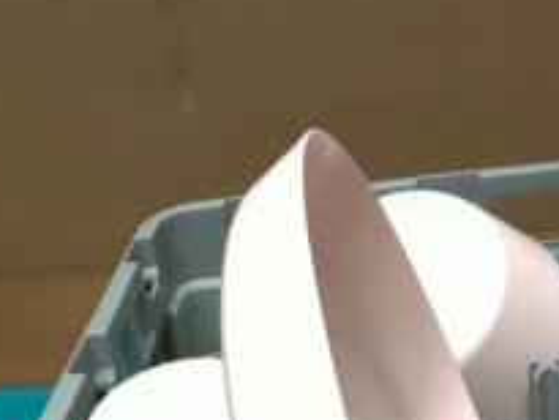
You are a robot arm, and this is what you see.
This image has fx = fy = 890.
What's the distance from my viewpoint to pixel <459, 159>? Answer: 61.5 centimeters
Depth estimate for pixel <505, 396>, please. Answer: 32.1 centimeters
quick q: pixel <443, 345> under 20 centimeters from the cam? Answer: no
How far away from the viewer does pixel <265, 31> sit? Answer: 59.5 centimeters
Find the distance between pixel <358, 96> and the camera. Answer: 60.7 centimeters
How far is pixel <145, 126> from where the picture was taken? Answer: 62.8 centimeters
